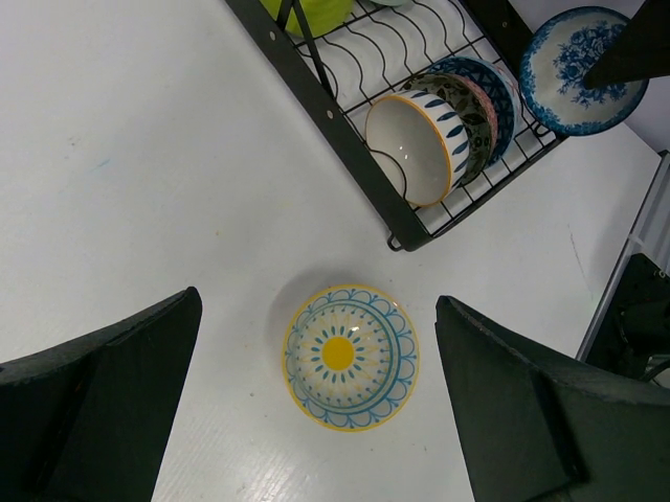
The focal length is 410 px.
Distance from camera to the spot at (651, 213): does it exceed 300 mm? yes
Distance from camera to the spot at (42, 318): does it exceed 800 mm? no
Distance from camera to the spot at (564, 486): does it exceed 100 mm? no
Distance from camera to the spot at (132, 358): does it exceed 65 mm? yes
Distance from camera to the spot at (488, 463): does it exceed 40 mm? yes
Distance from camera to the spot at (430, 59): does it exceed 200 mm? yes
